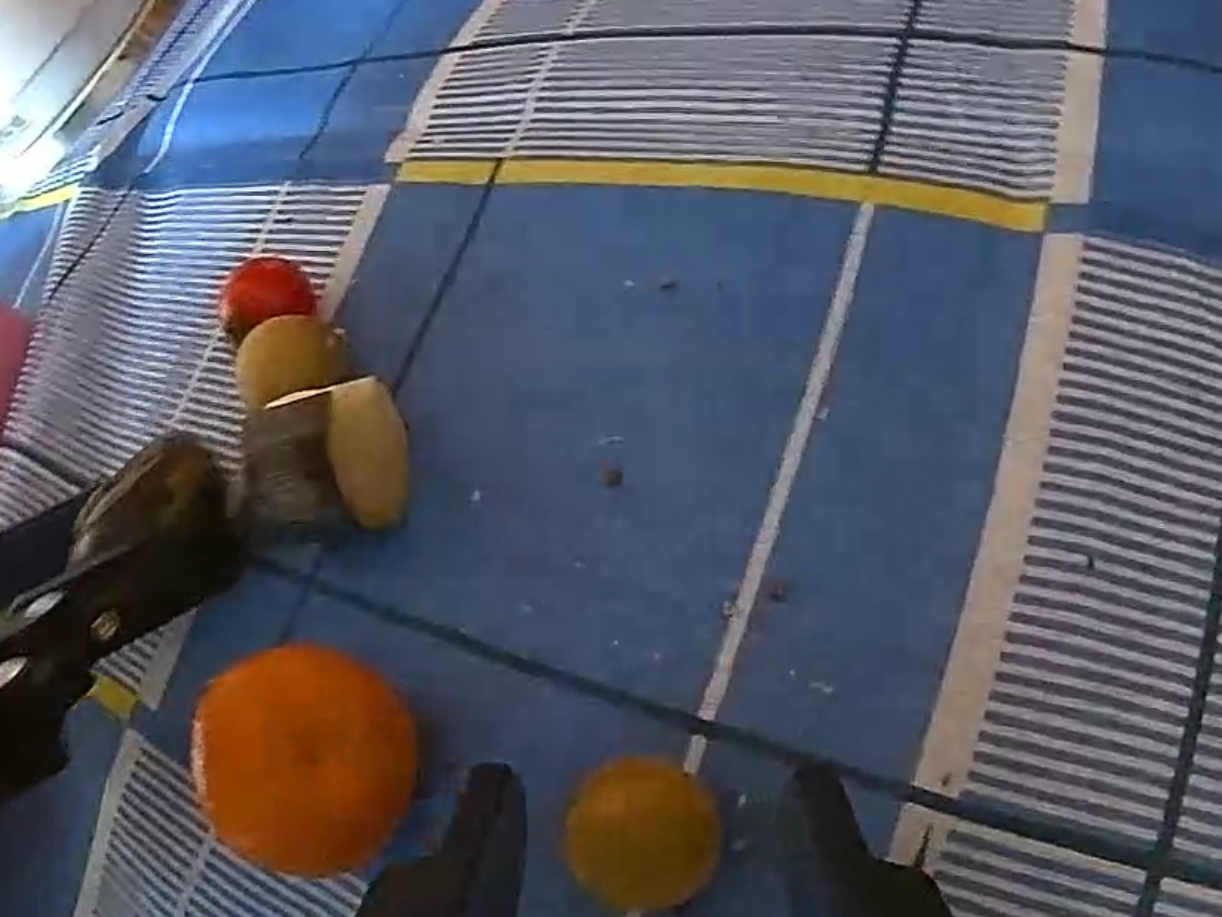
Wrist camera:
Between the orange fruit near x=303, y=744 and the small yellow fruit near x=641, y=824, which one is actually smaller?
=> the small yellow fruit
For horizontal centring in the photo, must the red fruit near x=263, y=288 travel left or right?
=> right
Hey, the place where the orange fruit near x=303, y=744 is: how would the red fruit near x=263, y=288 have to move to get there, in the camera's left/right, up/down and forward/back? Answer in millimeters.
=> 38 millimetres right; 95 millimetres down; 63 millimetres back
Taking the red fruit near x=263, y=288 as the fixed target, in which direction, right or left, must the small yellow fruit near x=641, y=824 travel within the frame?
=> left
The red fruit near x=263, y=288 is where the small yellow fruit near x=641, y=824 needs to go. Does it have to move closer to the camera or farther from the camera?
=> farther
